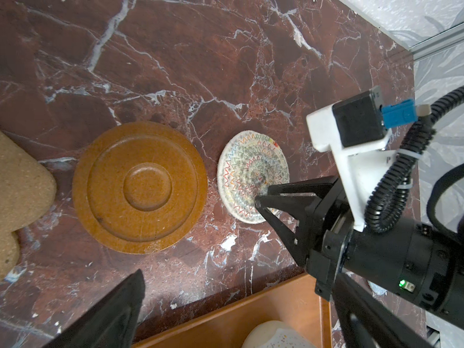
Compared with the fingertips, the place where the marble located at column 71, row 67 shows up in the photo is higher.
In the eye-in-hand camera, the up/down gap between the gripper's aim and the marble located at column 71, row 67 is 9 cm up.
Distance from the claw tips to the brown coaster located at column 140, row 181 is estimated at 13 cm.
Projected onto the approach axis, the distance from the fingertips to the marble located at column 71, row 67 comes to 12 cm.
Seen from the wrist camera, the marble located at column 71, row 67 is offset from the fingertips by 13 cm to the left.
